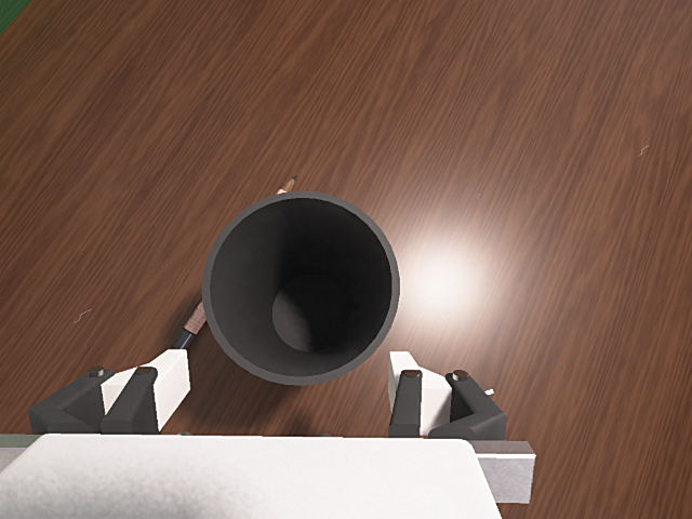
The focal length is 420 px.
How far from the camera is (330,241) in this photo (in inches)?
8.02

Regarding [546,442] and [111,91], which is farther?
[111,91]

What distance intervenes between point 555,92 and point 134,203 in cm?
30.0

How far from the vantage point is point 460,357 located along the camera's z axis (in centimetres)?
25.3

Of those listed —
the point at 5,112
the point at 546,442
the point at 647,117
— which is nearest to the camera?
the point at 546,442

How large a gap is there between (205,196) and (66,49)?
15.0cm

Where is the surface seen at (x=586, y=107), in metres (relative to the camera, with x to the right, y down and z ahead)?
(0.173, -0.109, 0.300)

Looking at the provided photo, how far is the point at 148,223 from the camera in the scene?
26.5 cm

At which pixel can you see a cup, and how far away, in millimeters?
(301, 288), 255 millimeters

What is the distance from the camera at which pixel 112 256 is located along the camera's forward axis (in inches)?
10.18

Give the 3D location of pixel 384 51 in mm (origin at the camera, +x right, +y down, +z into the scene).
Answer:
(28, -151, 304)

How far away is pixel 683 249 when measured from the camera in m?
0.28

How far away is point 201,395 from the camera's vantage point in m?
0.24

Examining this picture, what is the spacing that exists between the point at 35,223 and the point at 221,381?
0.15 metres

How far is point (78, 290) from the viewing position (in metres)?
0.25

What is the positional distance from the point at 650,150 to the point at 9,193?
1.410 feet

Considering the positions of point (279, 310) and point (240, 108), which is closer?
point (279, 310)

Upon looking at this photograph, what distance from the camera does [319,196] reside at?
168 mm
